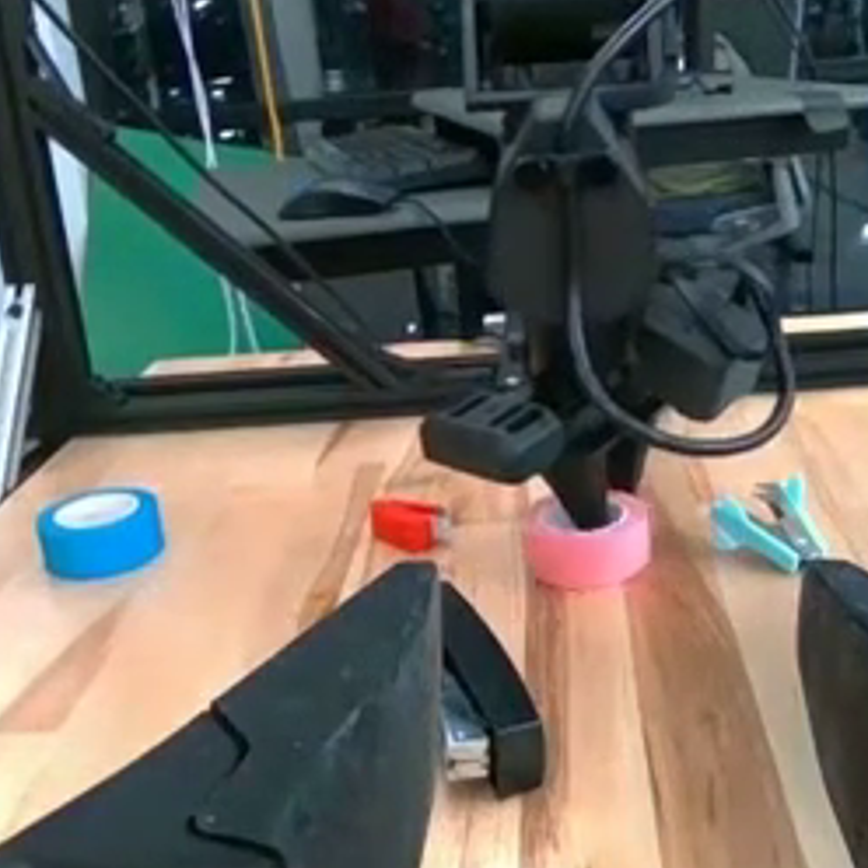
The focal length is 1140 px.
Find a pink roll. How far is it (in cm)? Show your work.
Location: (582, 561)
Opposite edges: (525, 550), (647, 537)
Apparent span = √((647 − 525)² + (550 − 537)²) = 123 px
Actual span ≈ 5.7 cm
Depth = focal length × actual span / apparent span = 1140 × 5.7 / 123 = 52.8 cm
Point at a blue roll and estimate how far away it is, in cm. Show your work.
Location: (99, 526)
Opposite edges: (39, 543), (160, 526)
Apparent span = √((160 − 39)² + (543 − 526)²) = 122 px
Actual span ≈ 5.9 cm
Depth = focal length × actual span / apparent span = 1140 × 5.9 / 122 = 55.1 cm
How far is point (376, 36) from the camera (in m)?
3.53
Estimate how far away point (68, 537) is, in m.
0.56
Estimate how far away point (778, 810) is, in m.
0.37
